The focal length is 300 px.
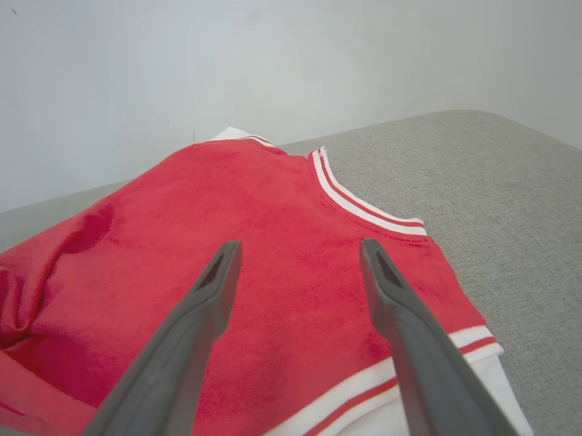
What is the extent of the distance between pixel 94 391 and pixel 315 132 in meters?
0.52

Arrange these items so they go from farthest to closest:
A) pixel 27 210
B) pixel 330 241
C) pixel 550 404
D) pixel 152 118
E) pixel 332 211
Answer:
pixel 152 118
pixel 27 210
pixel 332 211
pixel 330 241
pixel 550 404

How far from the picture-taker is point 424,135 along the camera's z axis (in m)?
0.36

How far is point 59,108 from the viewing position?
530mm

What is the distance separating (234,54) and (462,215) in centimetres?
44.8

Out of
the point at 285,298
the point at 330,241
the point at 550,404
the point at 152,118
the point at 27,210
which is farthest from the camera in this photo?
the point at 152,118

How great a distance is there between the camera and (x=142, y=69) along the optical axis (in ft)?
1.67

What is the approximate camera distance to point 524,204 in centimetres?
21.5

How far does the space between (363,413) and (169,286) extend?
0.14 meters

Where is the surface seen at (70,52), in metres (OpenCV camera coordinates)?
(-0.342, -0.256, 0.492)

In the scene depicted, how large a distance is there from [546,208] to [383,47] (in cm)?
41.6

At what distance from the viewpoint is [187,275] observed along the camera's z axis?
0.21m

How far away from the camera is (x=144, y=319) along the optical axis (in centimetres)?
18.1

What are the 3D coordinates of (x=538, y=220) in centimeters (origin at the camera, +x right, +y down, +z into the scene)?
(17.8, 0.1, 20.0)

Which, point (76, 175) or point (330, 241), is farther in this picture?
point (76, 175)

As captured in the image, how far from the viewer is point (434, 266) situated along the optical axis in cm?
17.5

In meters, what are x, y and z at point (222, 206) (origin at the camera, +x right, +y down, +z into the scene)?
(-0.059, -0.010, 0.268)

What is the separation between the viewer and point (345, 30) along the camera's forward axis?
498 mm

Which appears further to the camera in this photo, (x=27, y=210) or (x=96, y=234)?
(x=27, y=210)

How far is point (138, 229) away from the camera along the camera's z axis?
26.1 cm

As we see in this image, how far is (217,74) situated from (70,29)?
22.1cm

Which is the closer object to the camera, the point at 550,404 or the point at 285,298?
the point at 550,404

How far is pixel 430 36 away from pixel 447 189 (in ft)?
1.31
